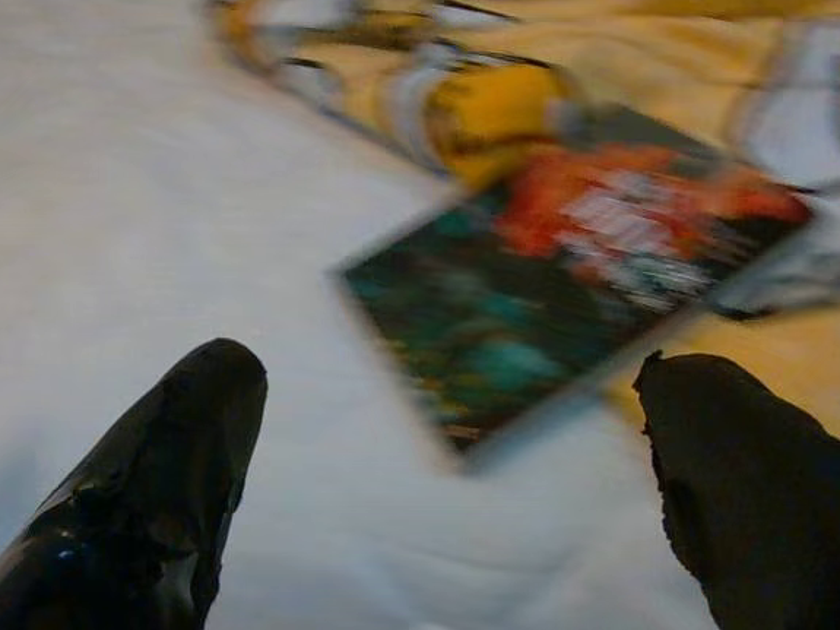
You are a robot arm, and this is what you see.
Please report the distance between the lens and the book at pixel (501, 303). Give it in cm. 28.4 cm
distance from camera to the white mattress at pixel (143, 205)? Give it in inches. 16.0 in
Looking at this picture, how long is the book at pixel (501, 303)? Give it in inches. 7.8 in
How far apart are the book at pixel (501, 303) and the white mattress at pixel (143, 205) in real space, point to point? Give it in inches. 10.6 in
